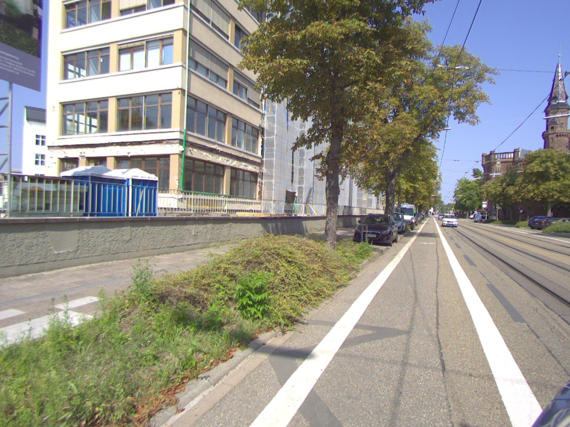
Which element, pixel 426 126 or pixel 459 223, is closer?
pixel 426 126

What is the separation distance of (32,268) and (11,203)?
4.06ft

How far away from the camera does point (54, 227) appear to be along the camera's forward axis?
22.4 ft

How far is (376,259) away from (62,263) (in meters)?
8.61

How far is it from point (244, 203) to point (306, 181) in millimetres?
10217

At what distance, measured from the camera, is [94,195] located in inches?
352

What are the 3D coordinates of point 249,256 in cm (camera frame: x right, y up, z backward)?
(-58, -68, -577)

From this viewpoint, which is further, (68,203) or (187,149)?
(187,149)

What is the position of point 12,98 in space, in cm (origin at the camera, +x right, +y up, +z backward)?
(-501, 204, -660)

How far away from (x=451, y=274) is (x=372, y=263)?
2.46m

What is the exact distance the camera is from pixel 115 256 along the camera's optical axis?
26.7 feet

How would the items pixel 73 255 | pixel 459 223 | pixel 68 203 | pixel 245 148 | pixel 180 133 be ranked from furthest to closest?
pixel 459 223
pixel 245 148
pixel 180 133
pixel 68 203
pixel 73 255

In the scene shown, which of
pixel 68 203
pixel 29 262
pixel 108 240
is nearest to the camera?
pixel 29 262

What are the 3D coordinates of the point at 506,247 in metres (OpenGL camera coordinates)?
(9.67, -1.44, -15.44)

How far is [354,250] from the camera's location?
35.9 ft

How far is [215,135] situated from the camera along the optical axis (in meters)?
27.7

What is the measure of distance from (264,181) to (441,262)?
24.9 metres

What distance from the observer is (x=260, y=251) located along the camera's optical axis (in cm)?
611

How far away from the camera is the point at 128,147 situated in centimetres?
2518

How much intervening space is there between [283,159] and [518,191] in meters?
44.0

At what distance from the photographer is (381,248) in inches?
549

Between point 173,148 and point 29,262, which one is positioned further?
point 173,148

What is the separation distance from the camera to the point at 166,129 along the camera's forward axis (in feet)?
78.3
